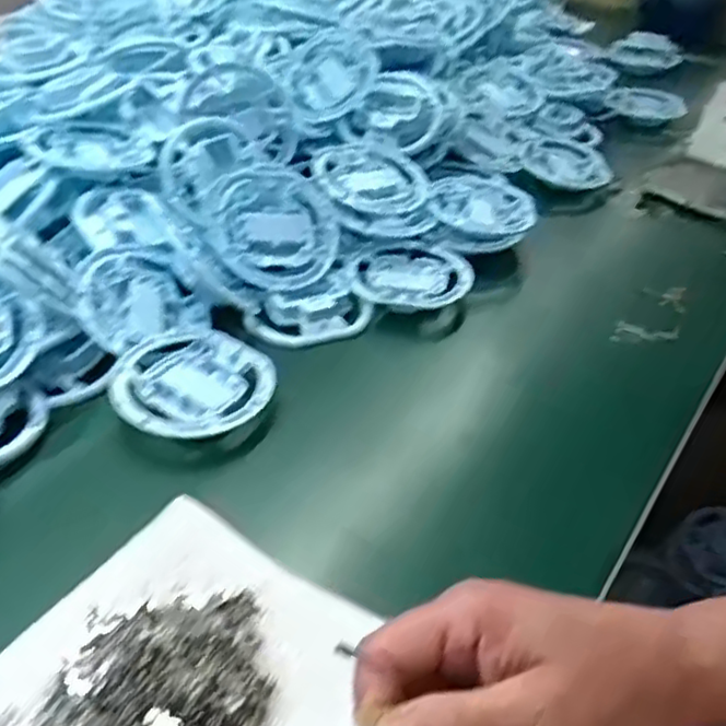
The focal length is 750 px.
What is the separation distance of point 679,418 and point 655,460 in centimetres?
6.0

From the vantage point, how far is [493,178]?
0.762 m

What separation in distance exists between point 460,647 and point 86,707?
177mm

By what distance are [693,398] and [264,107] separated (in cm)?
50.6

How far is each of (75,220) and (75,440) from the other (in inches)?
7.56

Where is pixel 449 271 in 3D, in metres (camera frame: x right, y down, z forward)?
(0.076, -0.080, 0.655)

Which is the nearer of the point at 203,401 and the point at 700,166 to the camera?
the point at 203,401

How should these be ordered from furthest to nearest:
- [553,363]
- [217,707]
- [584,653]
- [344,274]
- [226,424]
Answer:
[553,363]
[344,274]
[226,424]
[217,707]
[584,653]

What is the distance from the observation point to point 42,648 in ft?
1.205

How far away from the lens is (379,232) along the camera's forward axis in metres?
0.660

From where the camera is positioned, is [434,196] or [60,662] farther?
[434,196]

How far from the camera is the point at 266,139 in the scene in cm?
70.0

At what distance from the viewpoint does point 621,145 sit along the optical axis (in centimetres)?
86.0

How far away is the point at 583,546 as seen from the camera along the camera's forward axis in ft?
2.850

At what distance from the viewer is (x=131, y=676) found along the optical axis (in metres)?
0.342

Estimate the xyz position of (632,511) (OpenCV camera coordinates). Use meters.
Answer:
(0.301, 0.166, 0.834)

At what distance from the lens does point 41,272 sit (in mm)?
513

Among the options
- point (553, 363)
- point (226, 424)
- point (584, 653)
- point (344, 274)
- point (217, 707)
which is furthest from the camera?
point (553, 363)

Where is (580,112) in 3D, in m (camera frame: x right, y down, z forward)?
(0.250, -0.289, 0.858)

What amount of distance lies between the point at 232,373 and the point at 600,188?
46.3 centimetres

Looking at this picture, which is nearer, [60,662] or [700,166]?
[60,662]

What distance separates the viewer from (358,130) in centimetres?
75.5

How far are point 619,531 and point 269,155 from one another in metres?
0.563
